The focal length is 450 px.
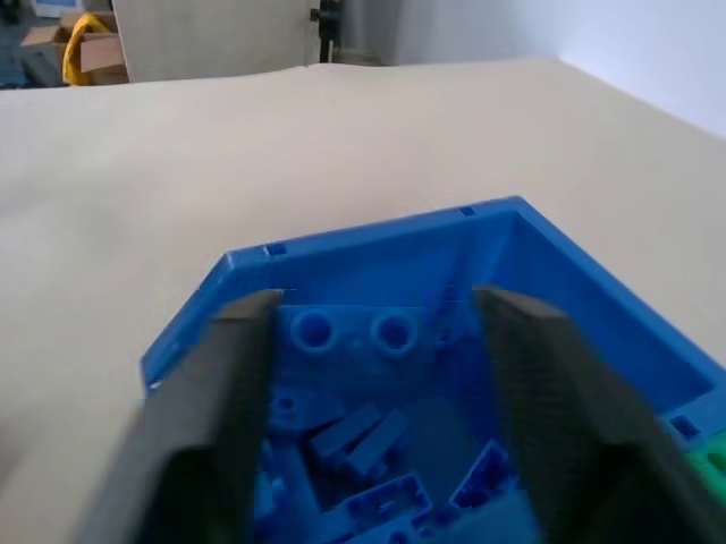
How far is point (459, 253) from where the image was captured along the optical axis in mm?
202

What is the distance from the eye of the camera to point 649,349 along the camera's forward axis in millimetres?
164

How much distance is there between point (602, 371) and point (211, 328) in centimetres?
6.4

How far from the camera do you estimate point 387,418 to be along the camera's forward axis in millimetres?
185

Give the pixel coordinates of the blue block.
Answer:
(352, 331)

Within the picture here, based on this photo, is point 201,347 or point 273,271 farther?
point 273,271

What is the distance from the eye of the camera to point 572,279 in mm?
192

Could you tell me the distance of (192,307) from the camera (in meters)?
0.153

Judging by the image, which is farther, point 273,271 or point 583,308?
point 583,308

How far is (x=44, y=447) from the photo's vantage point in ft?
0.613

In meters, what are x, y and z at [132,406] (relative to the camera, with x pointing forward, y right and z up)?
(0.204, -0.102, -0.063)

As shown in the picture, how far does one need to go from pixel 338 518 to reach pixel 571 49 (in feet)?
2.479

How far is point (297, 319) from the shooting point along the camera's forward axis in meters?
0.146

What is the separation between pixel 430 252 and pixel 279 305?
106 mm

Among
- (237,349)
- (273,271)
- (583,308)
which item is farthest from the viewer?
(583,308)

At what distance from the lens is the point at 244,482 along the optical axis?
0.241ft

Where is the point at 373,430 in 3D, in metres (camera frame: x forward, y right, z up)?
(0.180, 0.007, -0.065)

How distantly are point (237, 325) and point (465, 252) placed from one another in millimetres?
143
